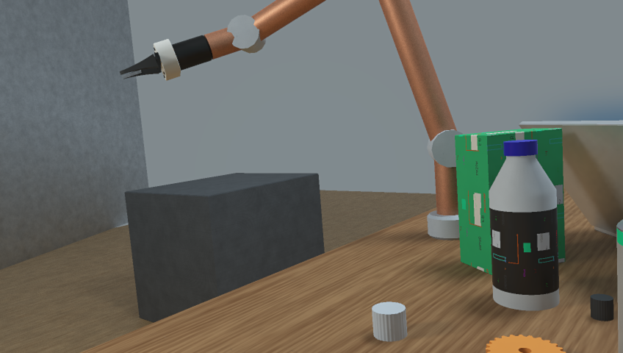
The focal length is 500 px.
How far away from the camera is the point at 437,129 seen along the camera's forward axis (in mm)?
738

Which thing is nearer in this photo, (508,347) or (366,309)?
(508,347)

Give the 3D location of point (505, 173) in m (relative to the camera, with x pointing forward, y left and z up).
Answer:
(0.472, -0.183, 0.003)

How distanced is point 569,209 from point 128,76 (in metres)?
0.792

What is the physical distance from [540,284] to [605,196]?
244 mm

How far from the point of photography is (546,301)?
0.464 metres

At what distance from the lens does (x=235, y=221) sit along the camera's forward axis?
204.6 centimetres

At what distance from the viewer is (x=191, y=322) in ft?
1.645

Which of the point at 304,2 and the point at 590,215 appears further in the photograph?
the point at 304,2

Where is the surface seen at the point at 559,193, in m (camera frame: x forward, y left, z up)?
(0.588, -0.290, -0.019)

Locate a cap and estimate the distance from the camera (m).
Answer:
(389, 321), 0.422 m

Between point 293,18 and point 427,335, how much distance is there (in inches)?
21.98

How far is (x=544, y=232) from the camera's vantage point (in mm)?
457

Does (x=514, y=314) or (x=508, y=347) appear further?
(x=514, y=314)

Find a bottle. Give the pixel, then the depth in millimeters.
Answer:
(524, 232), 458 millimeters

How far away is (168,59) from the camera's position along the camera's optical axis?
2.555ft

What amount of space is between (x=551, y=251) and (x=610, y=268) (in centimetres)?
15.7

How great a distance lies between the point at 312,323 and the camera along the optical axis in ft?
1.555

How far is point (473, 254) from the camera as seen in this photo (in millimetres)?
602
